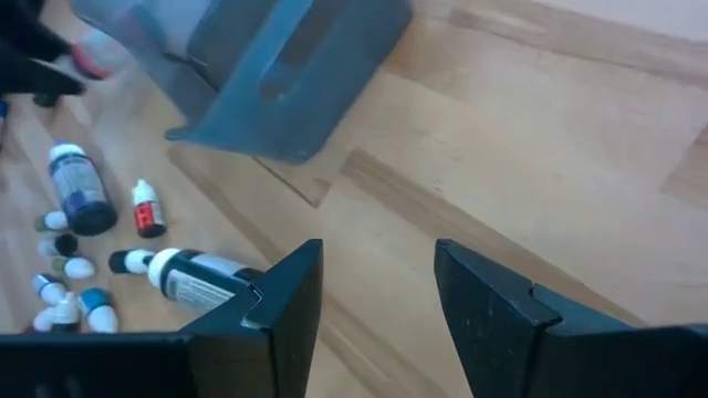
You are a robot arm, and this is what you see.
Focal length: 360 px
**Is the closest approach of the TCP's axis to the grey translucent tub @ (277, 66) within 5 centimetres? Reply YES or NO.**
NO

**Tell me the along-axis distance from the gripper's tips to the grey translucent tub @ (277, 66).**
65 millimetres along the approach axis.

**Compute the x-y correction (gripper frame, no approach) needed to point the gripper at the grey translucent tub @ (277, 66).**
It's 43 millimetres left and 54 millimetres up in the gripper's frame.

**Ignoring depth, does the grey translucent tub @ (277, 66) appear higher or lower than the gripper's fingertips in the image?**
The grey translucent tub @ (277, 66) is higher in the image.

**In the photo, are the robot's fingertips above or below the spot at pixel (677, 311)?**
In the photo, the robot's fingertips are above the spot at pixel (677, 311).

